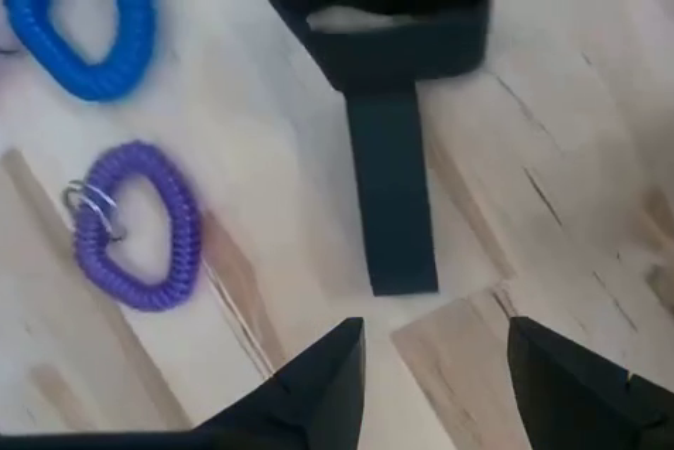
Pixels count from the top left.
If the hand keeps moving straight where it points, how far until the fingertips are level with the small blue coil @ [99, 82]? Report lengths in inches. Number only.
2.1
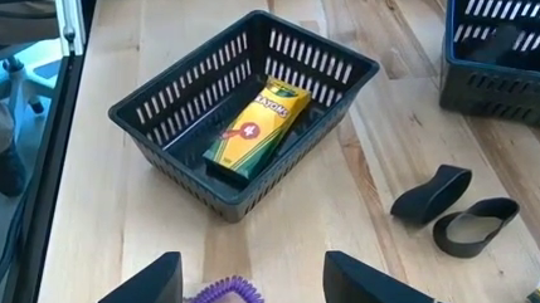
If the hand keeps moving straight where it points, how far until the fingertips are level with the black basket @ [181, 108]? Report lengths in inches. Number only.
8.4
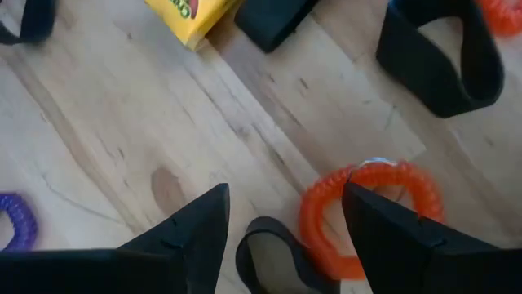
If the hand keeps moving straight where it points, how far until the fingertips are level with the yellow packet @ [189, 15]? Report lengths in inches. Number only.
1.2
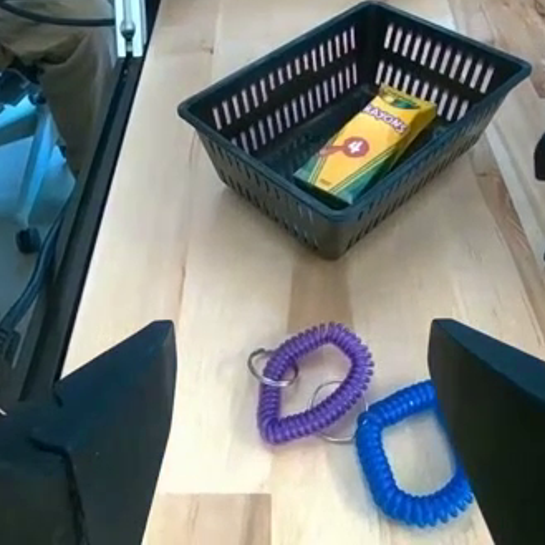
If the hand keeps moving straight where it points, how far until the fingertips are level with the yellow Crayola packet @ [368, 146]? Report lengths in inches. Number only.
8.0
